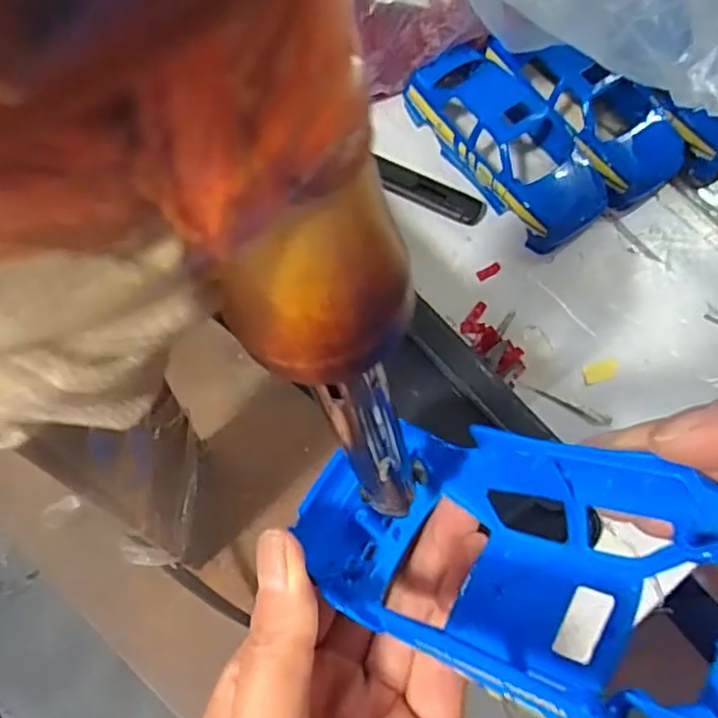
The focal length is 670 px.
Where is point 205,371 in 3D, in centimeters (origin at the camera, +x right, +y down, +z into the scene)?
(-5.5, 0.5, 24.0)

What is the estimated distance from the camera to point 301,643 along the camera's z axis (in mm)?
156

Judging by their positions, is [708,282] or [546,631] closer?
[546,631]

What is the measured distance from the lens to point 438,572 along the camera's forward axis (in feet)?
0.638

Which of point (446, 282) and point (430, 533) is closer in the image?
point (430, 533)

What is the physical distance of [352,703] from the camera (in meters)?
0.179

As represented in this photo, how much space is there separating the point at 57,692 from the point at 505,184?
0.306 metres

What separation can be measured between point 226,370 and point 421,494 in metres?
0.087

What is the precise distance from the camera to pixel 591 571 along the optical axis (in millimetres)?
163

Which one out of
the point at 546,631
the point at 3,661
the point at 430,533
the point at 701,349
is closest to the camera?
the point at 546,631

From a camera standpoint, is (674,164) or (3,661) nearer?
(3,661)

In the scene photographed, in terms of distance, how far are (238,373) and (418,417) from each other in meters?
0.068

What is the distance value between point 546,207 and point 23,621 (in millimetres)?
309

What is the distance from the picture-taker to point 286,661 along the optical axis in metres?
0.153

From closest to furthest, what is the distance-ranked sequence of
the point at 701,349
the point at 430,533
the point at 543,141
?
the point at 430,533 → the point at 701,349 → the point at 543,141

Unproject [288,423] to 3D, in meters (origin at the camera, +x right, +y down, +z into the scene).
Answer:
(-0.025, 0.023, 0.236)

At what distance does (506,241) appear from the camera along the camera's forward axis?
1.226ft

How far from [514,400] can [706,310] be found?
0.173 metres

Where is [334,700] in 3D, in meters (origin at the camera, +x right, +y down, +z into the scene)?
(-0.007, 0.092, 0.180)

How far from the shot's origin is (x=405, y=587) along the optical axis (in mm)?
197

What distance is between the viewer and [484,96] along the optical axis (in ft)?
1.193

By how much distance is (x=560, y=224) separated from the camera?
36.5 cm
